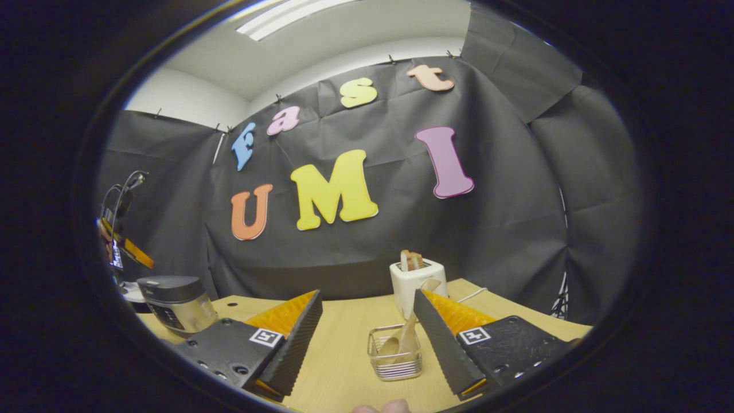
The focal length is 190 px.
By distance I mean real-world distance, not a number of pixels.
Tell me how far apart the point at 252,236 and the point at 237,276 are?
312 mm

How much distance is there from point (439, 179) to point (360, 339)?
619 mm

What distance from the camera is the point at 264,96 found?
1.74 m

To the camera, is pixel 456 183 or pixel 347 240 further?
pixel 347 240

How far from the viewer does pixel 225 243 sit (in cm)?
86.7

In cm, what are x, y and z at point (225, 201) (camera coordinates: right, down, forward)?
(-86.2, -15.4, 93.3)

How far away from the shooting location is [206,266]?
0.86 metres

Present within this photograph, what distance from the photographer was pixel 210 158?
38.59 inches

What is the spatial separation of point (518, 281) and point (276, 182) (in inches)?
46.65

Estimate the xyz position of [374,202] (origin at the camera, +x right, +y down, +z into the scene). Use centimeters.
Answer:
(3.7, -8.6, 68.3)

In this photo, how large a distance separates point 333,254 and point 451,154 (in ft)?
2.06

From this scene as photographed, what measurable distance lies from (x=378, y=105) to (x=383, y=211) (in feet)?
1.94

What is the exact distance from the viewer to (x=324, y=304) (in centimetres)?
68.7

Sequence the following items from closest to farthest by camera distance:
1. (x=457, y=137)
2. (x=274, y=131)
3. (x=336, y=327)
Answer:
(x=336, y=327)
(x=457, y=137)
(x=274, y=131)

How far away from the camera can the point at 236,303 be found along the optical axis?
0.69m

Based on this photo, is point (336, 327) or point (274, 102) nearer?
point (336, 327)

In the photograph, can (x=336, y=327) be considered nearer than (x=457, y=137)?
Yes

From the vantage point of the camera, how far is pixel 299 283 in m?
0.75

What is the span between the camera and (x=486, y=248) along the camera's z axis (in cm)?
59.2

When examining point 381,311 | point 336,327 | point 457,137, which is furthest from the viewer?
point 457,137

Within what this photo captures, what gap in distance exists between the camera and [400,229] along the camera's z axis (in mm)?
655

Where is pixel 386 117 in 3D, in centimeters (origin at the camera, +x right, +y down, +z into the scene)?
(9.9, -53.8, 72.2)

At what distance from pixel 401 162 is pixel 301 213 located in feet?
1.54
